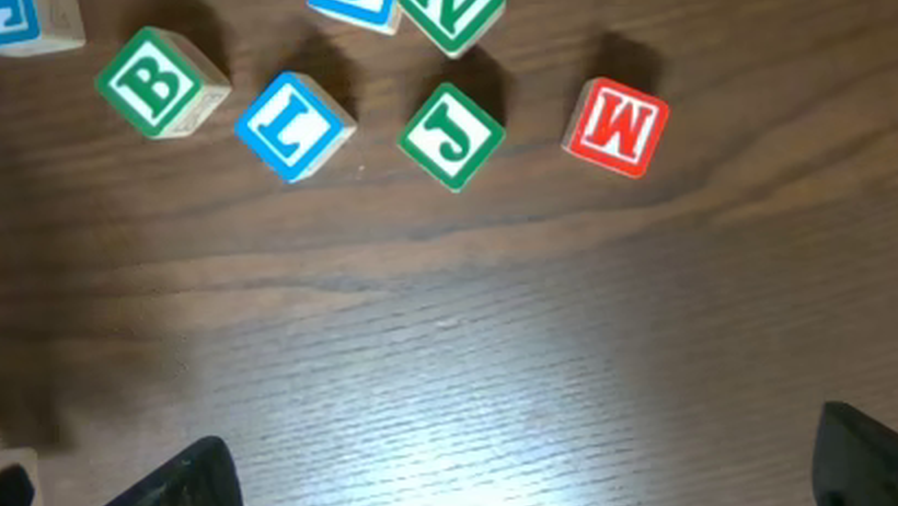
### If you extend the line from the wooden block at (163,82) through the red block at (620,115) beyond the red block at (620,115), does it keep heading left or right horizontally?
Right.

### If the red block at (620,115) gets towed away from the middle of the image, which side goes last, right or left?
Left.

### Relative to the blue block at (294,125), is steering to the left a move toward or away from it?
Toward.

